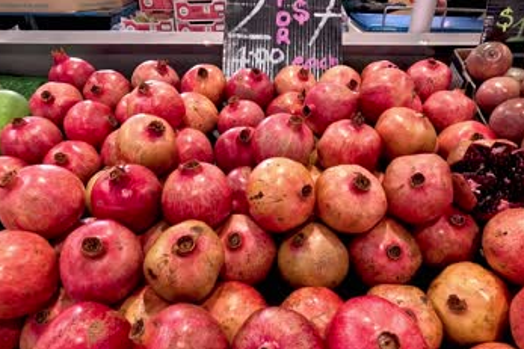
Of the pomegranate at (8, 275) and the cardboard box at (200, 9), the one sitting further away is the cardboard box.
